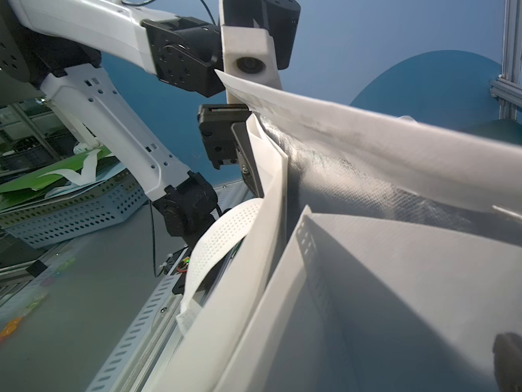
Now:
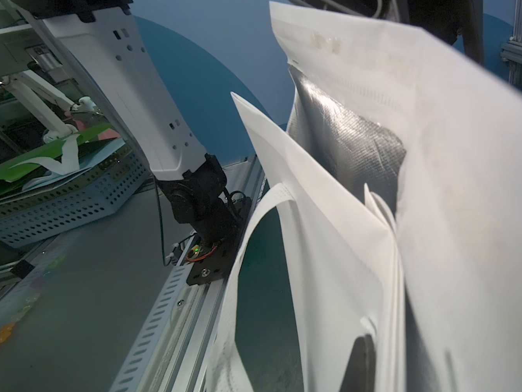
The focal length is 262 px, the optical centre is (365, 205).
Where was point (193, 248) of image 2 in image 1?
[184, 259]
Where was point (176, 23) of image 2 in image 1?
hidden
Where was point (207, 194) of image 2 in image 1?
[194, 211]
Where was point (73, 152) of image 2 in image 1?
[92, 165]
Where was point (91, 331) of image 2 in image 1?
[83, 330]
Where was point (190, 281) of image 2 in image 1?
[175, 291]
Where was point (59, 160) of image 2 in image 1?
[79, 172]
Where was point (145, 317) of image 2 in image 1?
[131, 321]
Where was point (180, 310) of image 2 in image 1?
[162, 316]
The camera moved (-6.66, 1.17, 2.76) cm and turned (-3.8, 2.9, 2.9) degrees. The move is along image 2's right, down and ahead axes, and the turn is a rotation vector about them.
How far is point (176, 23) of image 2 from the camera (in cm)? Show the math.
Same point in image 1: hidden, so can't triangulate
Estimated depth: about 56.1 cm
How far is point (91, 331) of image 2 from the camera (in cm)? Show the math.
Same point in image 1: (83, 330)
Lens distortion: small, but non-square pixels can throw off triangulation
Estimated depth: about 41.1 cm
